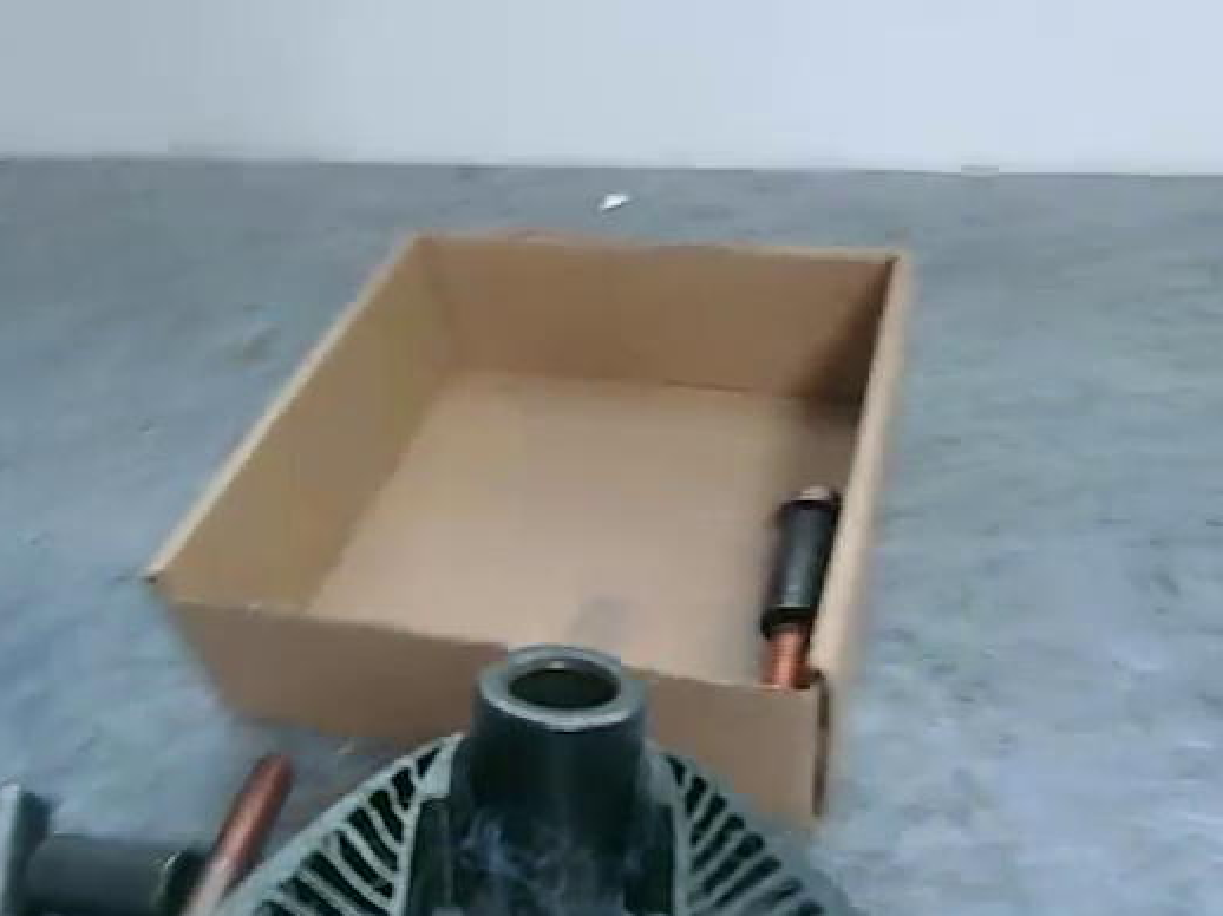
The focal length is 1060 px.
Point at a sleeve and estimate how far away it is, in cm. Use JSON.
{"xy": [556, 803], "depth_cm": 10.8}
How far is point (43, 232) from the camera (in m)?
0.496
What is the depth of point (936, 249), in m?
0.386
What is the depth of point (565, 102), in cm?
45.1
